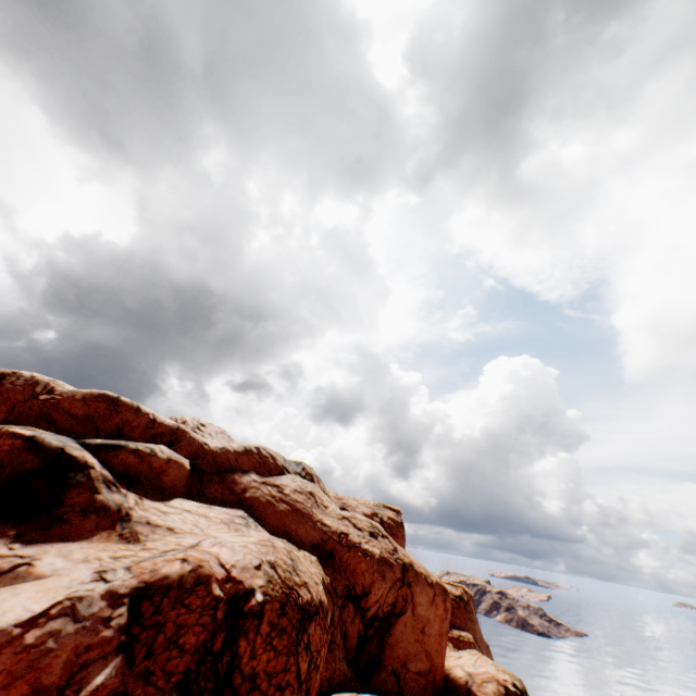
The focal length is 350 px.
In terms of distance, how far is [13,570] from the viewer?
1373 cm

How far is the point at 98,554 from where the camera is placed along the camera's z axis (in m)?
15.7

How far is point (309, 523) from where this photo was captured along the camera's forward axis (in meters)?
28.3

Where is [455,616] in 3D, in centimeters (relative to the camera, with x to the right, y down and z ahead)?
(1429, 3577, 4644)

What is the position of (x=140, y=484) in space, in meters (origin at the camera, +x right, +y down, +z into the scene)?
(-13.23, 8.71, 22.22)

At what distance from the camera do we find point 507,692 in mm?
28859

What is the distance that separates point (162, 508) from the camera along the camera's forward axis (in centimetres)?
2108

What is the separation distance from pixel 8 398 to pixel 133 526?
1474cm

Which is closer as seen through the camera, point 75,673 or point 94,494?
point 75,673

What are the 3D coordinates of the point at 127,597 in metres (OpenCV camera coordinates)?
(-8.48, 9.61, 13.41)

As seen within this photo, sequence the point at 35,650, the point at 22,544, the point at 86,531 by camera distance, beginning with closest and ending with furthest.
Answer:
the point at 35,650
the point at 22,544
the point at 86,531

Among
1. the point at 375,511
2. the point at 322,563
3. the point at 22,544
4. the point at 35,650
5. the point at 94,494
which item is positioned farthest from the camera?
the point at 375,511

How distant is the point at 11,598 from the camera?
1195 cm

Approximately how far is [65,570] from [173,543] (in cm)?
441

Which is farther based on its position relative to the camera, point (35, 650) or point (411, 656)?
point (411, 656)

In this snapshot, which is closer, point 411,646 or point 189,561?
point 189,561

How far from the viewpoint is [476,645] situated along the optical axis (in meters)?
44.8

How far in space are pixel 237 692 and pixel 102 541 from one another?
30.1ft

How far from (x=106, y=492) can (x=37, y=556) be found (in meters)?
4.57

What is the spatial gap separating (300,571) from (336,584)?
26.3ft

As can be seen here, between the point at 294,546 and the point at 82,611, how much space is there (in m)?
15.5

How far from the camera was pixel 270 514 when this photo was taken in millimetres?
27375

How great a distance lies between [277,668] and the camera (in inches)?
578
